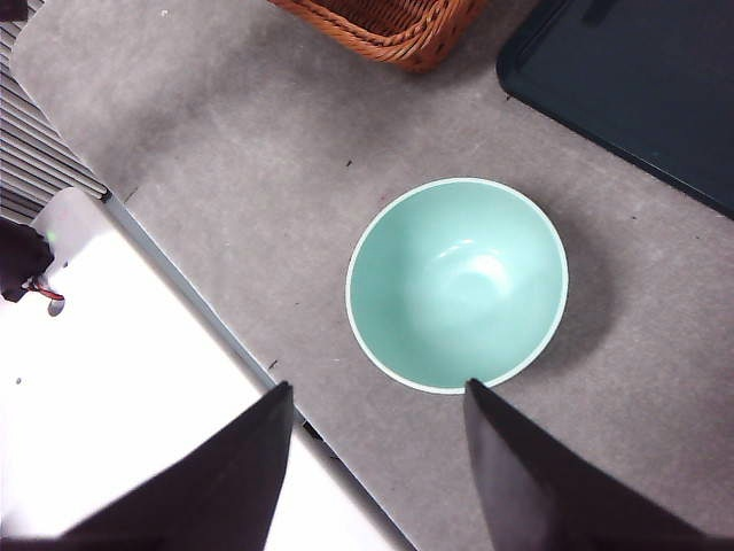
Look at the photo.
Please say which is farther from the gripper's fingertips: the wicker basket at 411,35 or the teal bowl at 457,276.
the wicker basket
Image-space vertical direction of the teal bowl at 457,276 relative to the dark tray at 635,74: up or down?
down
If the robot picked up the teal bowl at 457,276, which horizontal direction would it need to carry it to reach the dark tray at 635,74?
right
